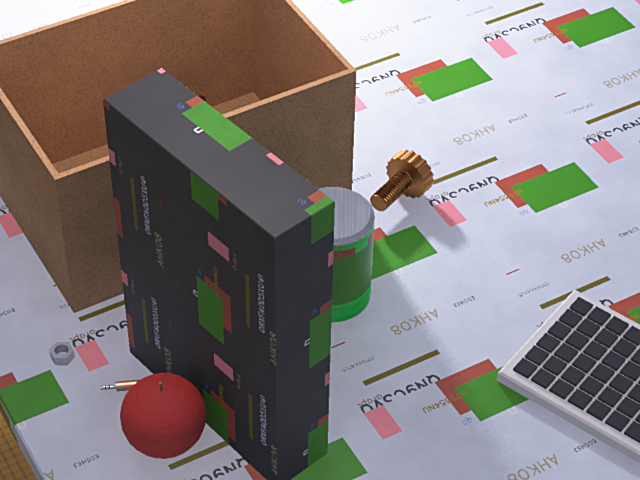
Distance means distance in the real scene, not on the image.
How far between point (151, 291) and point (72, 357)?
0.141 meters

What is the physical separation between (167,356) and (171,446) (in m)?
0.091

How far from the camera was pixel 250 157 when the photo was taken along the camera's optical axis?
1.199 metres

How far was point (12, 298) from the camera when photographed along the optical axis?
1.504m

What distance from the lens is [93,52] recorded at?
1563 mm

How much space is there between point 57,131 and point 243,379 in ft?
1.404

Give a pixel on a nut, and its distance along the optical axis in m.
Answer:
[62, 348], 1.455 m

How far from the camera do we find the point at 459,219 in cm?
158.6

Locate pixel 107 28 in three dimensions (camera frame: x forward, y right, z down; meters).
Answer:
(1.553, -0.205, -0.204)

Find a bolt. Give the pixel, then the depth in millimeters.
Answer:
[403, 179], 1579 millimeters

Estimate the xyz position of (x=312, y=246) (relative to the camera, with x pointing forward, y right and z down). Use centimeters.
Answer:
(118.0, -0.5, 0.5)

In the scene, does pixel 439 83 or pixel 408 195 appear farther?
pixel 439 83

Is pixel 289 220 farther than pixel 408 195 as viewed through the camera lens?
No

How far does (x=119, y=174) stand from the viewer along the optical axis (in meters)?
1.288

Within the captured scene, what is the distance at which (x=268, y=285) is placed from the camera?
1.183 m

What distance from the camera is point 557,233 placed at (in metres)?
1.574

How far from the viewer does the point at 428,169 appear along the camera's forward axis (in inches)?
62.18

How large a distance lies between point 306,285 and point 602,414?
1.113 ft

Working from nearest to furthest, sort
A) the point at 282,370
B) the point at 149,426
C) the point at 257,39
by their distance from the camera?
1. the point at 282,370
2. the point at 149,426
3. the point at 257,39
